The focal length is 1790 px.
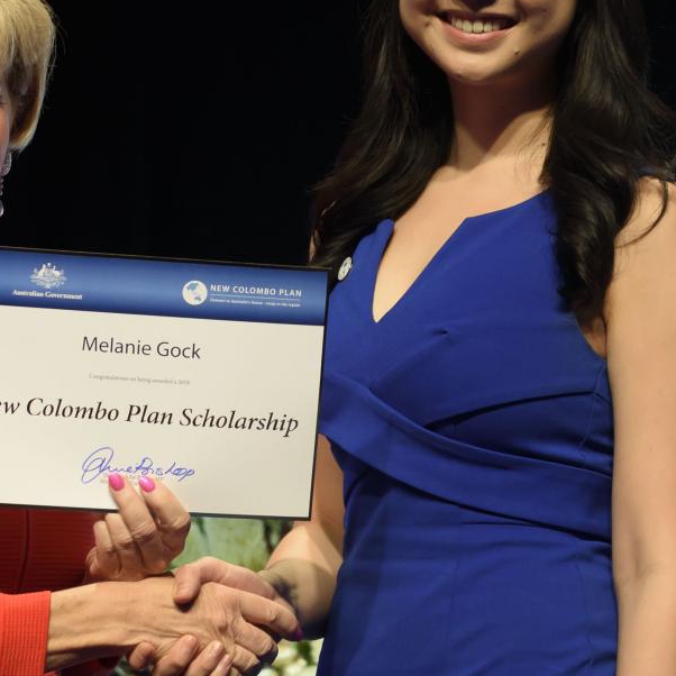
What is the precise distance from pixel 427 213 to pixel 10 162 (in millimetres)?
412

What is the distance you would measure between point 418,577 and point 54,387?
1.17ft

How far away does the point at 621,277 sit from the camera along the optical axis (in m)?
1.54

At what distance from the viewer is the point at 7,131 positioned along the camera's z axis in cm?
171

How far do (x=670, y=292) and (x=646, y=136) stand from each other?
194 mm

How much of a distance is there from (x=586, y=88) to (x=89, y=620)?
26.0 inches

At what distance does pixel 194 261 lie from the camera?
153 cm

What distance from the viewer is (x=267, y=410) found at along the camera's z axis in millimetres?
1566

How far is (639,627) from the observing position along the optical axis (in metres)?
1.47

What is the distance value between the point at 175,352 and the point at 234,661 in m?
0.32

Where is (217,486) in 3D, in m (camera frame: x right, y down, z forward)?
(-0.11, 0.13, 1.58)

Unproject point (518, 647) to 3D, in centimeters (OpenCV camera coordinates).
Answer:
(15, 26, 151)

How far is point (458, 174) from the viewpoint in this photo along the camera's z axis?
1765 millimetres

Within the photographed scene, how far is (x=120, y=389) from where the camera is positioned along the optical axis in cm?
155

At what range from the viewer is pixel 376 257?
1.73 m

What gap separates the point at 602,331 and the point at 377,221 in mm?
315

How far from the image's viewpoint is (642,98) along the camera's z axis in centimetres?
167

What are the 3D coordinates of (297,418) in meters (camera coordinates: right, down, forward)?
(-0.04, 0.07, 1.57)
